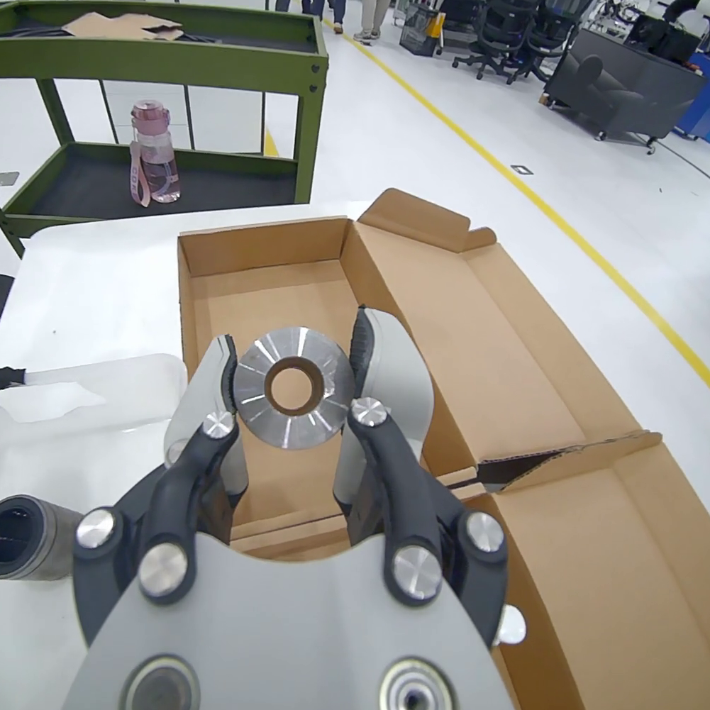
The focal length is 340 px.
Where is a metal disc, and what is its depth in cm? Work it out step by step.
Pixel: (306, 350)
Endpoints: (293, 327), (293, 448)
Size in pixels = 448 - 327 = 121 px
Actual size: about 4.1 cm
Distance from the camera = focal length * actual size / size in pixels = 340 * 4.1 / 121 = 11.5 cm
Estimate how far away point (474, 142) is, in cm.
216.6
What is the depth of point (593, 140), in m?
2.523
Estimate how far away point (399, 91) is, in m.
2.613
